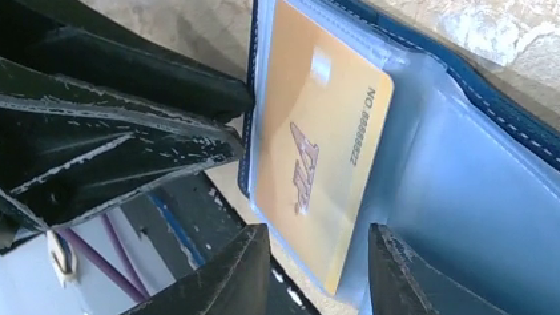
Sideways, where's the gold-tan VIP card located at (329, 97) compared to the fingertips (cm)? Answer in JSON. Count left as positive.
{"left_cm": -0.4}
